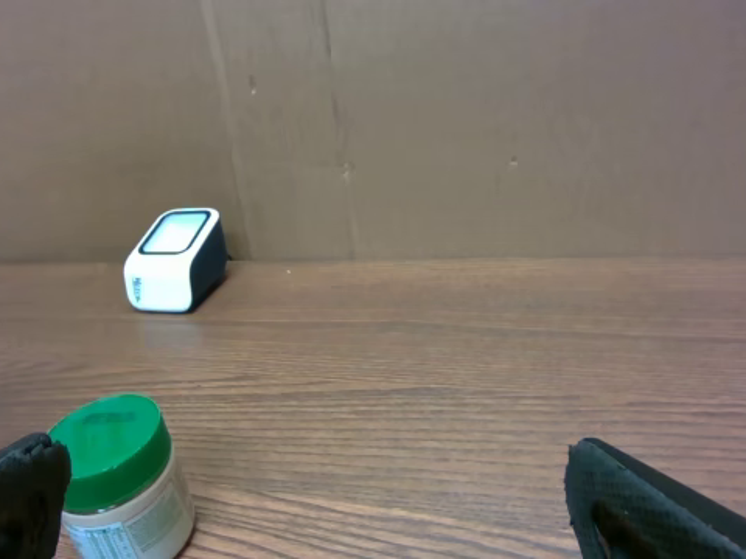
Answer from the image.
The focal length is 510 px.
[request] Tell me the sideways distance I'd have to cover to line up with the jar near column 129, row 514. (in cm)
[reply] 10.3 left
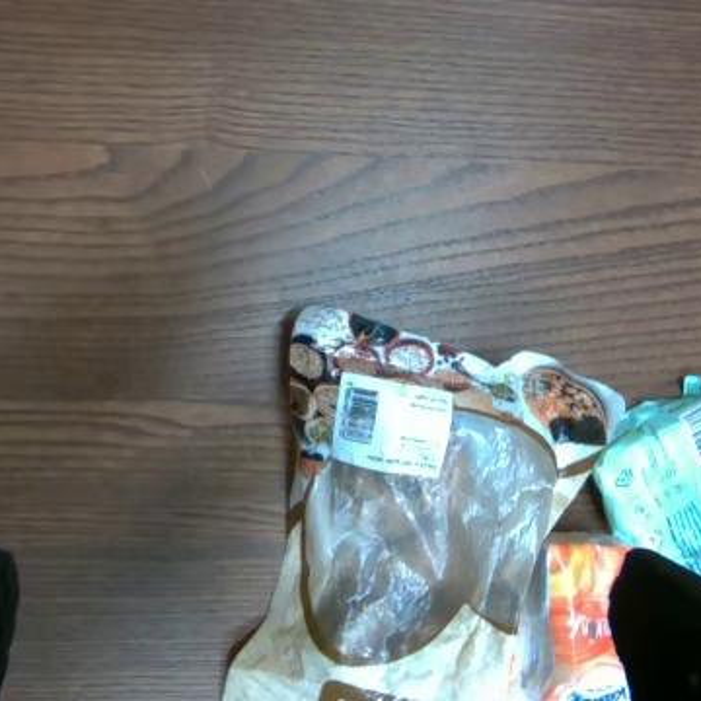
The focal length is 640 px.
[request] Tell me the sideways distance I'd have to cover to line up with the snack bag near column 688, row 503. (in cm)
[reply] 18.9 right
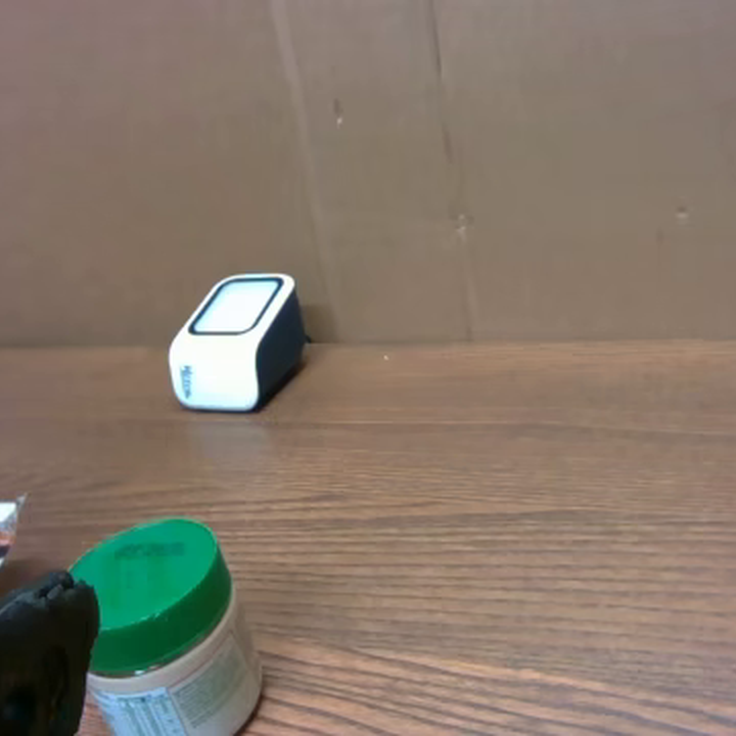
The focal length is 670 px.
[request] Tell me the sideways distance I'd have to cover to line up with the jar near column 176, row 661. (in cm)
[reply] 10.2 left
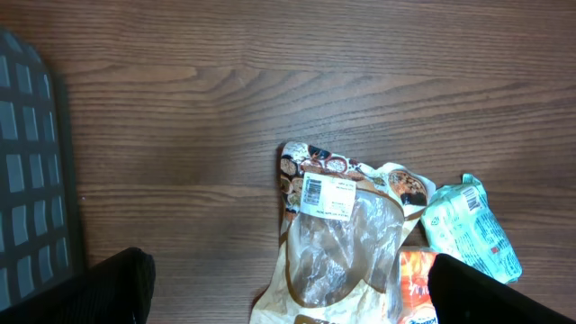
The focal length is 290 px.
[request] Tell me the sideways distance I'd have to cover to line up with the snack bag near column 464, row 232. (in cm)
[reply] 18.9 right
